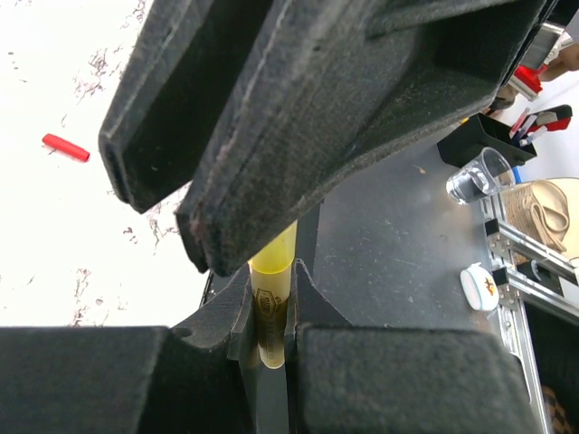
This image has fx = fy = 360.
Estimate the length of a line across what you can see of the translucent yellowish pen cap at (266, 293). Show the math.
Real span ≈ 1.0 cm
Endpoints: (252, 292), (287, 296)
Span in the image = √((287 − 252)² + (296 − 292)²) = 35 px
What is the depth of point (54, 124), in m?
0.37
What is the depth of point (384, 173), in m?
0.62
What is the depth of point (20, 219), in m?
0.32
